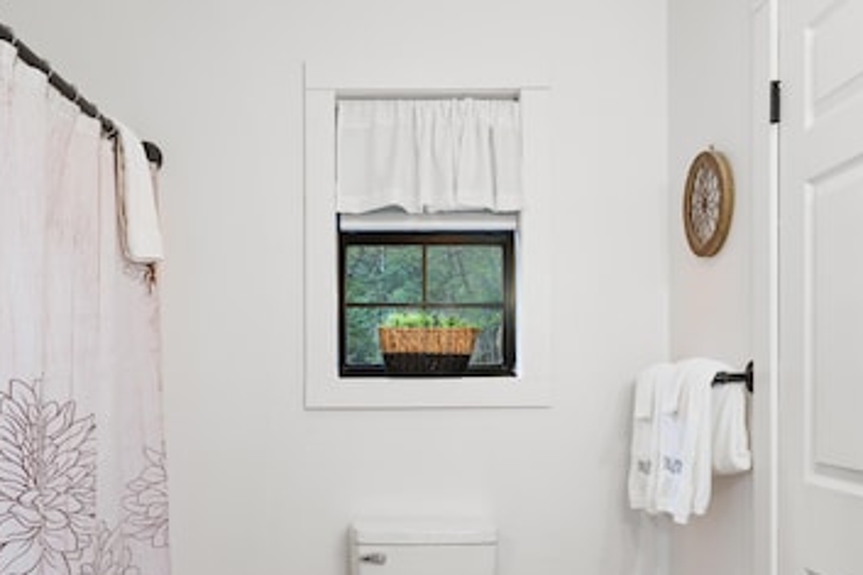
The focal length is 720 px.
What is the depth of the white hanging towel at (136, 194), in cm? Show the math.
Endpoints: (130, 128), (143, 265)
True span ≈ 34.6 cm
Apparent span = sqrt((143 - 130)^2 + (265 - 128)^2) = 138 px
Depth = focal length * true span / apparent span = 720 * 34.6 / 138 = 180.5 cm
